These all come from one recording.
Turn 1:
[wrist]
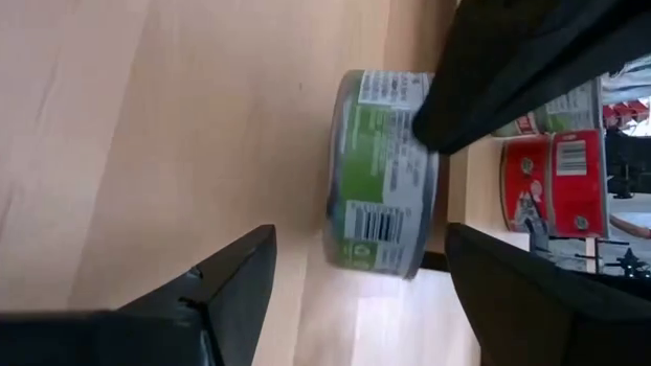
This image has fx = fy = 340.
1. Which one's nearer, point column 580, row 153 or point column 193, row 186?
Comparing point column 580, row 153 with point column 193, row 186, the nearer to the camera is point column 193, row 186.
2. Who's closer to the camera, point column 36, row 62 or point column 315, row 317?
Comparing point column 36, row 62 with point column 315, row 317, the nearer to the camera is point column 36, row 62.
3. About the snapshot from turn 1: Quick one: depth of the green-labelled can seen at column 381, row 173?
The camera sees the green-labelled can seen at column 381, row 173 at a depth of 11.4 centimeters.
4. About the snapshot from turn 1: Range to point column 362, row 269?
The estimated depth of point column 362, row 269 from the camera is 13.1 centimeters.
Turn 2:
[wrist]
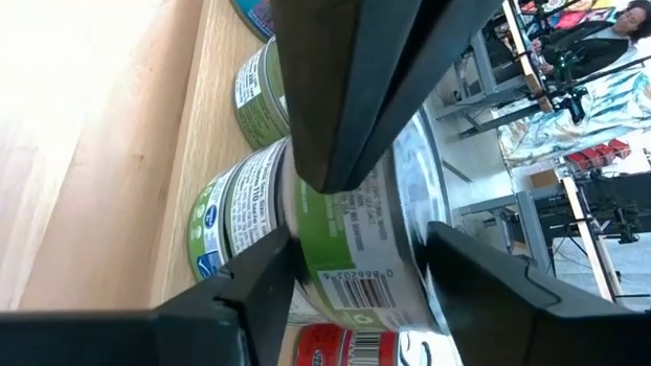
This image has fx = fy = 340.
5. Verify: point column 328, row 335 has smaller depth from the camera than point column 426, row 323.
nope
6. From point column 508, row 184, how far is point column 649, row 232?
distance from point column 508, row 184 to point column 649, row 232 is roughly 168.4 centimeters
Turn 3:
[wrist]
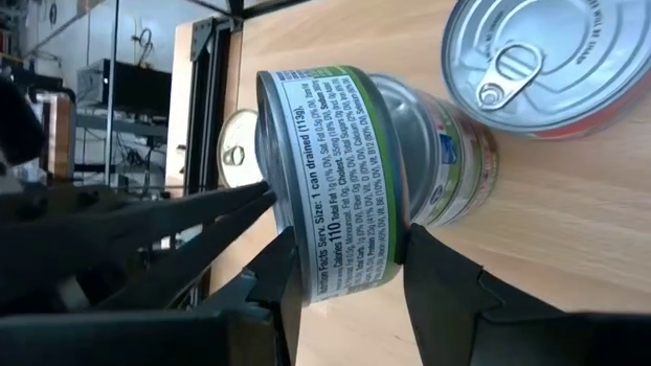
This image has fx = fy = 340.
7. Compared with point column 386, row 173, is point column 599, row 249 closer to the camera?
nope
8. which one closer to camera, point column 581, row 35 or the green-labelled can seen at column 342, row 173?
Point column 581, row 35 and the green-labelled can seen at column 342, row 173 differ in depth, and the closer of them is the green-labelled can seen at column 342, row 173.
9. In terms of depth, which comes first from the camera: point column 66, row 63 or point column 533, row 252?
Out of point column 66, row 63 and point column 533, row 252, closest to the camera is point column 533, row 252.
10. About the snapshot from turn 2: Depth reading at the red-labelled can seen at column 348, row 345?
The red-labelled can seen at column 348, row 345 has a depth from the camera of 15.8 centimeters.
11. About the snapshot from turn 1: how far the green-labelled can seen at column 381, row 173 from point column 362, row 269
Taking depth into account, the green-labelled can seen at column 381, row 173 and point column 362, row 269 are 4.1 centimeters apart.
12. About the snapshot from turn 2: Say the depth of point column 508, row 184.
The camera sees point column 508, row 184 at a depth of 412.9 centimeters.
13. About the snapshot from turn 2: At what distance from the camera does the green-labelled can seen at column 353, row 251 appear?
The green-labelled can seen at column 353, row 251 appears at a camera distance of 9.3 centimeters.
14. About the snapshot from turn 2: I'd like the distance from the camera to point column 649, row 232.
The distance between the camera and point column 649, row 232 comes out to 248.8 centimeters.
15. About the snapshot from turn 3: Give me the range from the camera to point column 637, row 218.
The distance from the camera to point column 637, row 218 is 16.8 centimeters.
